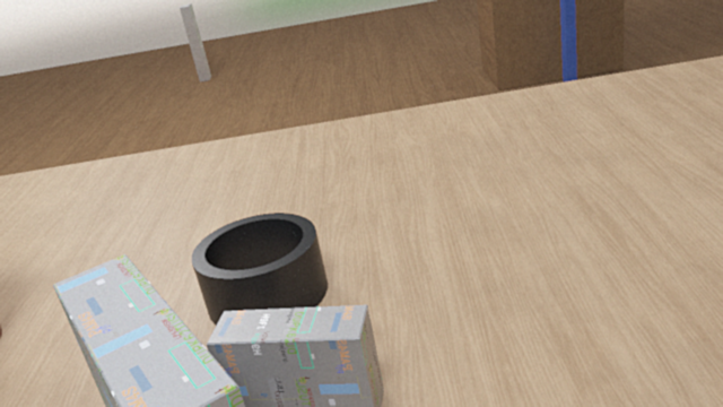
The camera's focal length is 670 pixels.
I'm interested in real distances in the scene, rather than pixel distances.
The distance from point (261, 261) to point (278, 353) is 19.6 centimeters.
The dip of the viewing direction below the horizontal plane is 26 degrees.
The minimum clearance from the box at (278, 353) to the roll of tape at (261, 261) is 6.3 centimeters.
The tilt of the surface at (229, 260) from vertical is 0 degrees.
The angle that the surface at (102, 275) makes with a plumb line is 90 degrees.
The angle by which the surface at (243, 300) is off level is 90 degrees.
